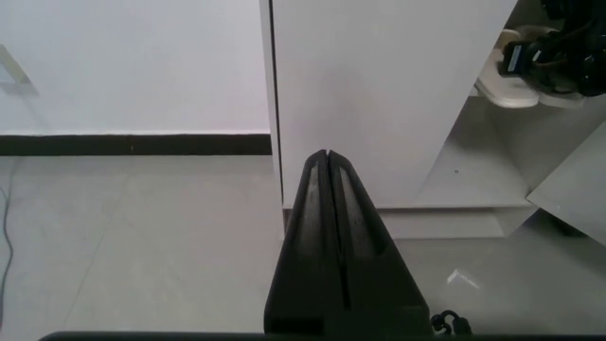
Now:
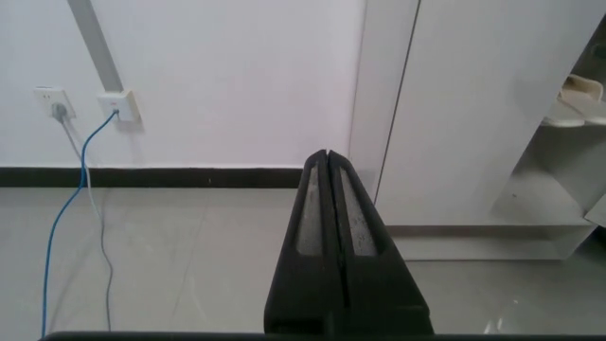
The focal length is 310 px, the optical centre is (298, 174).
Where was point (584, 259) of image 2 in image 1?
[530, 237]
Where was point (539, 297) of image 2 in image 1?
[471, 280]
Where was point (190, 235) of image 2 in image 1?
[103, 211]
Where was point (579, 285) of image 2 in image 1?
[517, 266]
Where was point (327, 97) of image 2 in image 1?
[242, 53]
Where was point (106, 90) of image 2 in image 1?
out of view
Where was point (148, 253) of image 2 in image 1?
[54, 232]
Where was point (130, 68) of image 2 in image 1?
out of view
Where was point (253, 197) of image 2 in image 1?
[177, 167]
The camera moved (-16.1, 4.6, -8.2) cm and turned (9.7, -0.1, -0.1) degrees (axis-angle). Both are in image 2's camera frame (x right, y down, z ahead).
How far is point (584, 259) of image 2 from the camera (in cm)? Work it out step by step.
Same point in image 1: (530, 237)
Lens distortion: too large to triangulate
Estimated depth ≈ 68.4 cm
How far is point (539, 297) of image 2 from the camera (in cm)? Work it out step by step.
Same point in image 1: (471, 280)
Lens distortion: too large to triangulate
Estimated depth ≈ 61.6 cm
